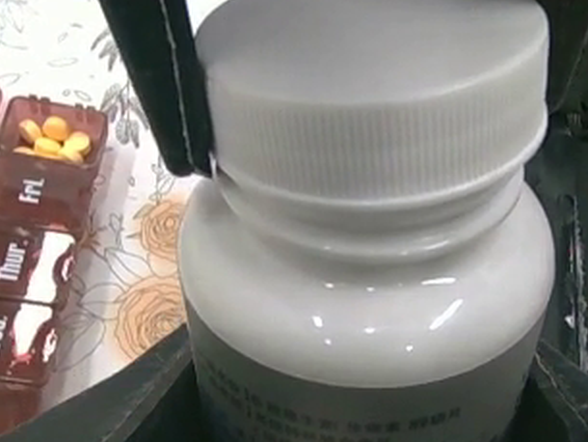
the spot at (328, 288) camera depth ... 3.3 in
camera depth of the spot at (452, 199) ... 3.0 in
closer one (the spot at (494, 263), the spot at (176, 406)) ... the spot at (494, 263)
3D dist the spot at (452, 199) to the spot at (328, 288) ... 0.7 in
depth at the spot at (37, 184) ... 11.6 in
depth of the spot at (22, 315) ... 10.8 in
